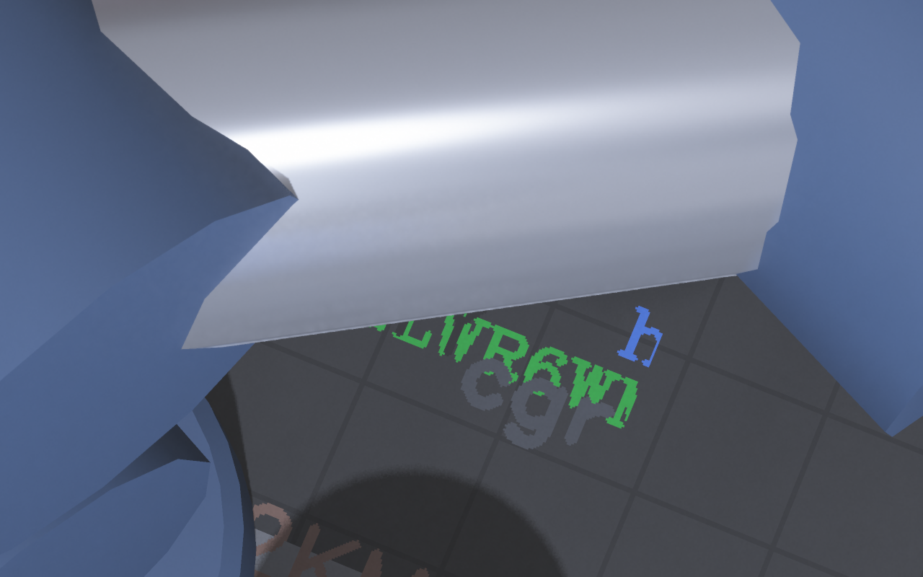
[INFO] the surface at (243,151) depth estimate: 42.9 cm.
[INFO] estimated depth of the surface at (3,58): 41.5 cm.
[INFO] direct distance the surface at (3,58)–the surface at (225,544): 23.8 cm.
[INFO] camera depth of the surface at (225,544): 63.5 cm.
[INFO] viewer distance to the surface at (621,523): 66.8 cm.
